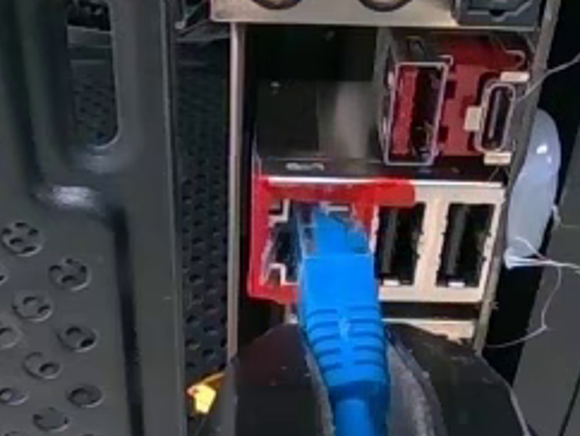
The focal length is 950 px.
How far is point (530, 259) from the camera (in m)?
0.131
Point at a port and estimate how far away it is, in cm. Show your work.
Position in the image: (468, 221)
Edges: (458, 286), (472, 203)
Apparent size = √((472 − 458)² + (286 − 203)²) = 84 px
Actual size ≈ 1.1 cm
Depth = focal length × actual size ÷ apparent size = 950 × 1.1 ÷ 84 = 12.4 cm
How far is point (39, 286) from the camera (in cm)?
12.6
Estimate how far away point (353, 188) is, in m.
0.122
